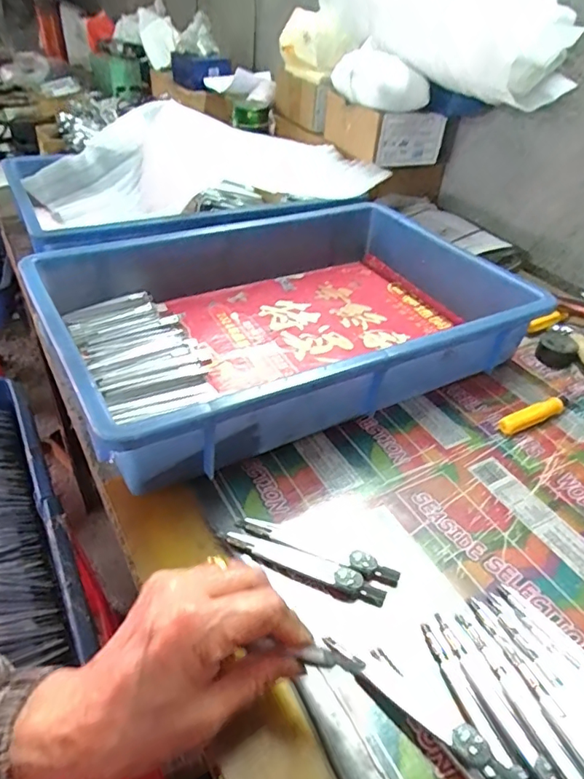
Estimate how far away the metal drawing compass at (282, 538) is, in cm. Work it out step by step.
Edge pixels: (243, 519), (399, 578)
Real size ~ 11.1 cm
Size in the image = sqrt((399 - 243)**2 + (578 - 519)**2) = 167 px
Focal length ~ 520 px
Distance from the camera = focal length * real size / size in the image = 520 * 11.1 / 167 = 34.6 cm
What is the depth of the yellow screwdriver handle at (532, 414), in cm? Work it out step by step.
Edge pixels: (498, 430), (567, 400)
Real size ~ 6.8 cm
Size in the image = sqrt((567 - 498)**2 + (430 - 400)**2) = 75 px
Distance from the camera = focal length * real size / size in the image = 520 * 6.8 / 75 = 47.1 cm
